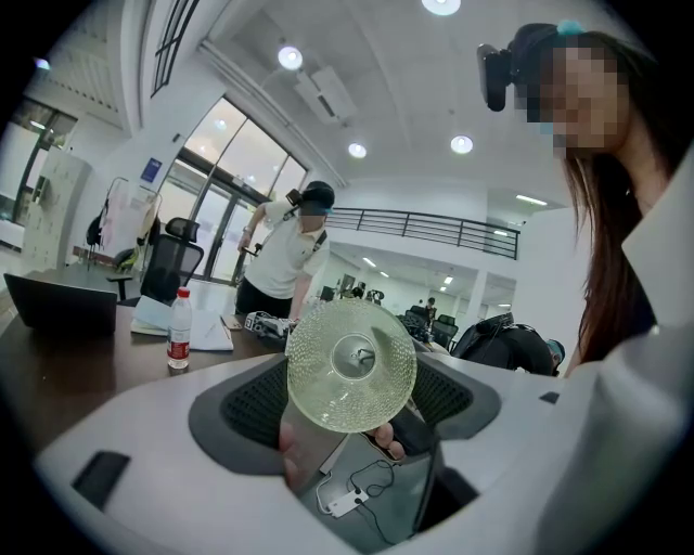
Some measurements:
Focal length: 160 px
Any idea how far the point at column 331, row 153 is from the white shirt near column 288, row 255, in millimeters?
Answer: 5208
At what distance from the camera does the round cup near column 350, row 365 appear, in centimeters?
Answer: 8.4
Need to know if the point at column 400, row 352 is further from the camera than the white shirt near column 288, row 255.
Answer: Nope
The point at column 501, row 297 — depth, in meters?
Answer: 3.945
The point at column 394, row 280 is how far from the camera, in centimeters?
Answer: 574.3
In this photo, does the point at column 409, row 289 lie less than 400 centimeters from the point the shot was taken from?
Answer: Nope
